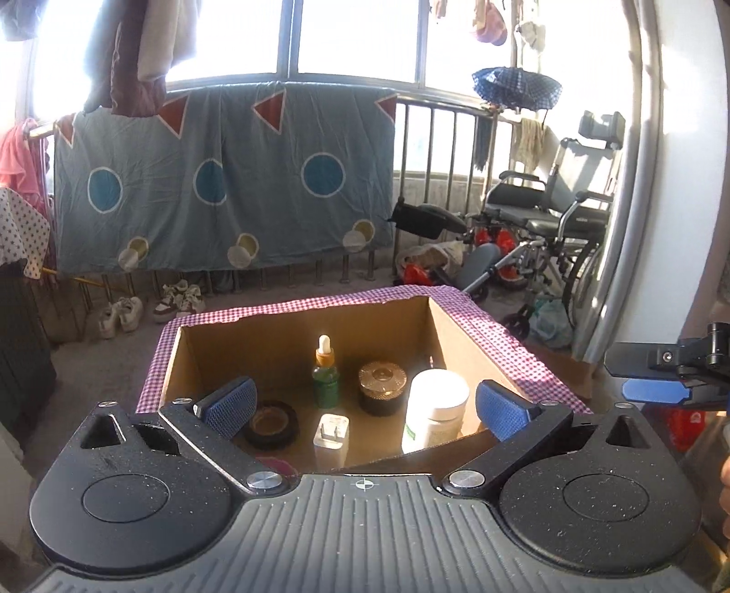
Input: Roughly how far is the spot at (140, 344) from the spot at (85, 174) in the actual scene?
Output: approximately 83.2 centimetres
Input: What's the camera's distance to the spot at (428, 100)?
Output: approximately 151.1 centimetres
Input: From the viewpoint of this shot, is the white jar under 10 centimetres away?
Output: no
